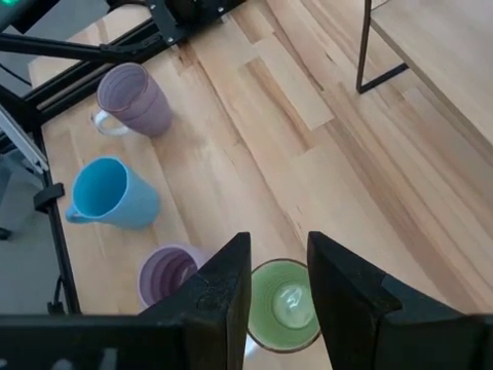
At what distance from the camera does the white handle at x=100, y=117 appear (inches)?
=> about 19.7 inches
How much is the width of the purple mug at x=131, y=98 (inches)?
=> about 4.0 inches
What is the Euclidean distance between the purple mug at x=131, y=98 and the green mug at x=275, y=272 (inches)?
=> about 13.5 inches
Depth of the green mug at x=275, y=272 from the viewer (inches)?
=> about 14.1 inches
